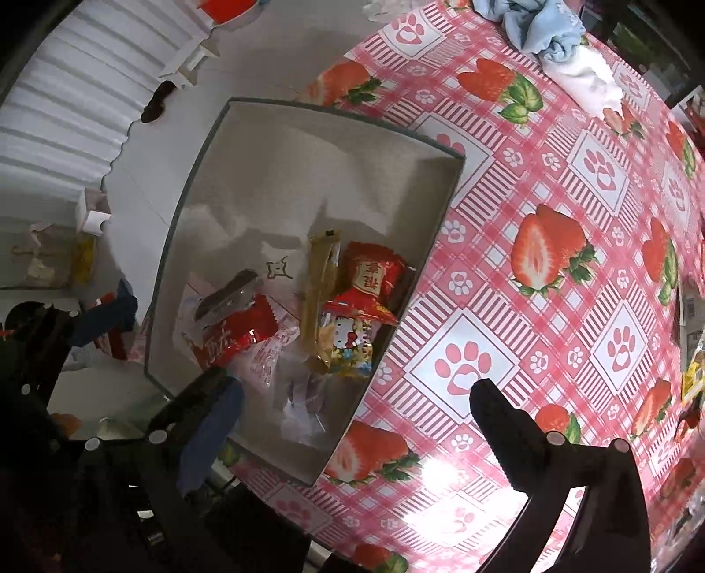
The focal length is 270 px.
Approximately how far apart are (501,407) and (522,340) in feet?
0.392

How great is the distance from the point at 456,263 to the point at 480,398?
0.119 metres

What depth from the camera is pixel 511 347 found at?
7.02 inches

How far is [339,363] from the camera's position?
0.611 feet

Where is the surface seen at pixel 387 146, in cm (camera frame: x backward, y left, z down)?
(-18.1, -2.4, -11.6)

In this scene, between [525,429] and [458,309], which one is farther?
[458,309]

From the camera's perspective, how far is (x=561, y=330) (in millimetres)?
166

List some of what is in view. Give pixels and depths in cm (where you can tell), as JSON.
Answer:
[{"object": "Hello Kitty packet", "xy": [350, 344], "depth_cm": 18.4}, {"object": "red bag", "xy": [372, 273], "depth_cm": 18.0}, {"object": "gold bar", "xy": [319, 290]}, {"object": "red packet", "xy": [238, 334]}, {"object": "shallow white box", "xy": [282, 167], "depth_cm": 19.2}]

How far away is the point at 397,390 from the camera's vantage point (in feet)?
0.662

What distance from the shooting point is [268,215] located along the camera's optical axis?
0.199m

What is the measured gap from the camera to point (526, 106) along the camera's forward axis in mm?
163

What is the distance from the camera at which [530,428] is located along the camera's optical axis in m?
0.068

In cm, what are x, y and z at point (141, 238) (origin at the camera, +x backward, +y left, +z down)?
(-110.2, 115.0, -33.6)

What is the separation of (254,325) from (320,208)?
0.102 metres

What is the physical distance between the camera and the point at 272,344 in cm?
20.2

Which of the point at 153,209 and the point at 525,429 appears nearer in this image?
the point at 525,429

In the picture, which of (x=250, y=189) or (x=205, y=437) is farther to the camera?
(x=250, y=189)

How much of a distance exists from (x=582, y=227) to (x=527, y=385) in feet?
0.443
